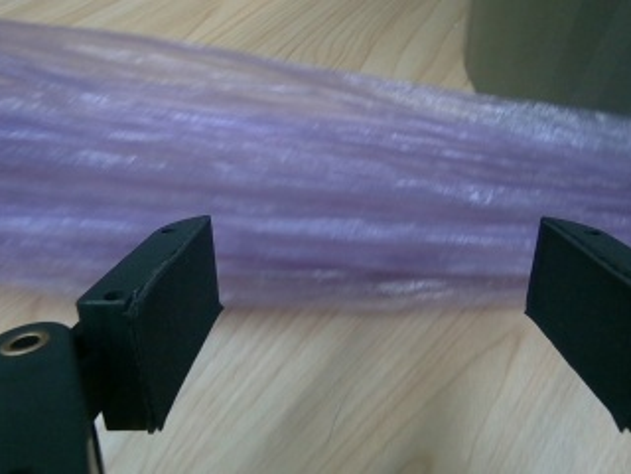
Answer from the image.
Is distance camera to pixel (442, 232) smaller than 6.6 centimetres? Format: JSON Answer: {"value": false}
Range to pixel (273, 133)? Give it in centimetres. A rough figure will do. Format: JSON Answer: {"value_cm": 18}
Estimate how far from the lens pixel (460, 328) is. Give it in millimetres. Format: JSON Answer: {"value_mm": 137}
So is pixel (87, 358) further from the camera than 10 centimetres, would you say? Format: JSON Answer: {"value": false}
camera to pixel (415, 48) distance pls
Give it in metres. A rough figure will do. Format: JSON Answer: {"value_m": 0.22}
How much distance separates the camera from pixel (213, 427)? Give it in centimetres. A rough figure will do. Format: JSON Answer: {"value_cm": 13}
